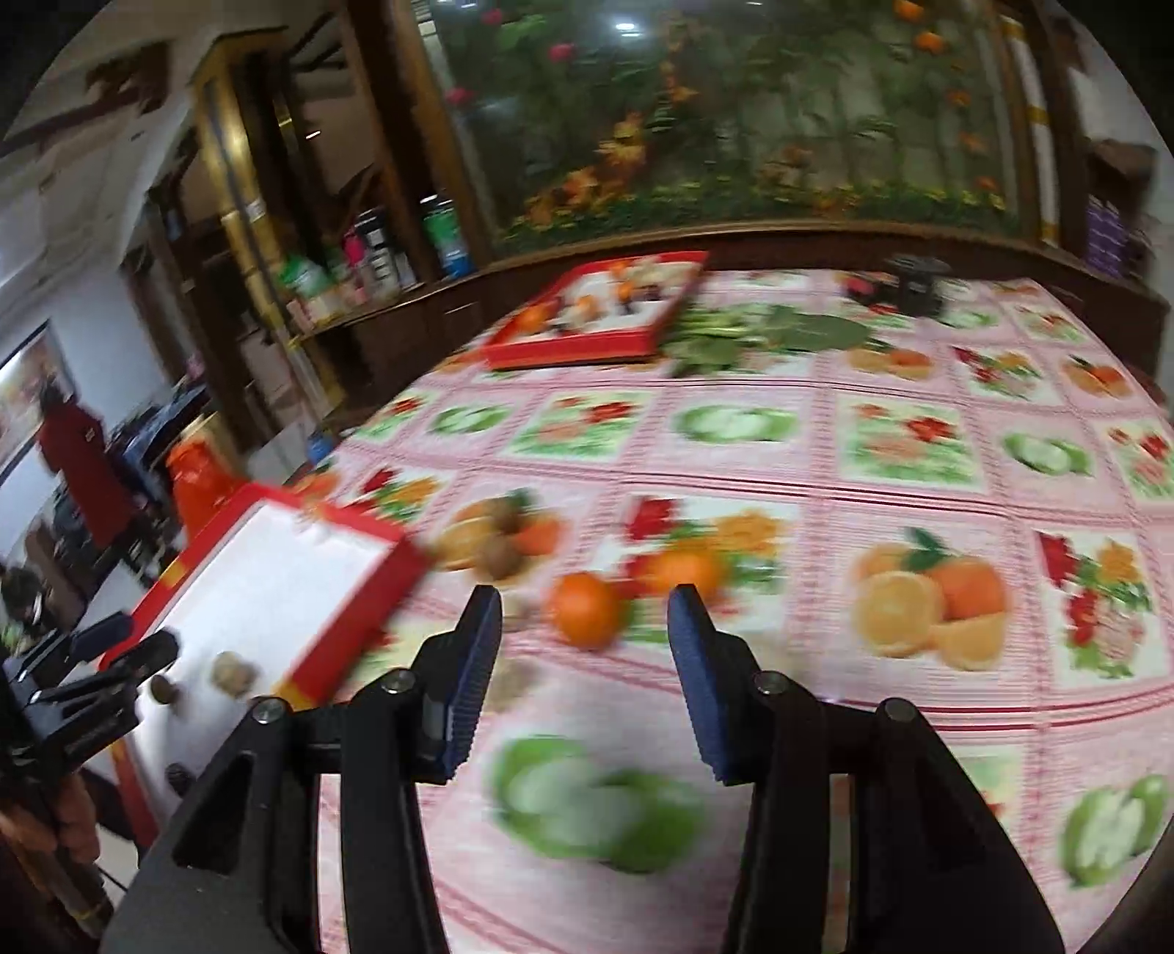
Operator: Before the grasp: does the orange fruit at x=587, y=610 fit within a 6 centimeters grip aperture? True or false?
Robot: true
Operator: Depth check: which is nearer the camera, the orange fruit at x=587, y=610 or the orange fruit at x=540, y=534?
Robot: The orange fruit at x=587, y=610, it seems.
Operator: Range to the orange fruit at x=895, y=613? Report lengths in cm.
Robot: 15.8 centimeters from the camera.
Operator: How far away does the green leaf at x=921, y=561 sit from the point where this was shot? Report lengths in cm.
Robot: The depth is 17.2 centimeters.
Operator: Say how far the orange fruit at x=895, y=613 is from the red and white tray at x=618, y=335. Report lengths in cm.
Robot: 32.2 centimeters
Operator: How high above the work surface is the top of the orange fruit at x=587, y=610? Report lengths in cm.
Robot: Its top is 3.0 centimeters up.
